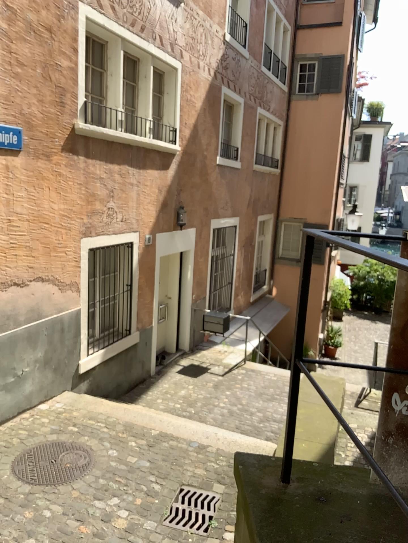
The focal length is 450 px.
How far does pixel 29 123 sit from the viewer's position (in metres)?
4.53

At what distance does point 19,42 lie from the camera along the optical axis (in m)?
4.25

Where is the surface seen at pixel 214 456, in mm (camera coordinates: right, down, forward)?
(94, 1805, 4398)

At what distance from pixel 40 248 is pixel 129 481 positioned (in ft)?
8.34

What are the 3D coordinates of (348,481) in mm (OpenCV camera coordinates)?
(520, 768, 1646)

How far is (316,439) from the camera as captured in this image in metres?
4.05

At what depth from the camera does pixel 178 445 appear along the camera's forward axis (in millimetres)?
4555

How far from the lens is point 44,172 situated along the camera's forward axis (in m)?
4.82

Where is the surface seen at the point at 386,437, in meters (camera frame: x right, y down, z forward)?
(0.65, 0.60, 1.62)

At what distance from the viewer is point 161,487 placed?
387cm

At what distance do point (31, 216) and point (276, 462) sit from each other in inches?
153

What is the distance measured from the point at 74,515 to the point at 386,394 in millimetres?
2837

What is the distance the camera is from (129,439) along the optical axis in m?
4.64

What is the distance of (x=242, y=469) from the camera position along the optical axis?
65.8 inches

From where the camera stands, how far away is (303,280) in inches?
59.8
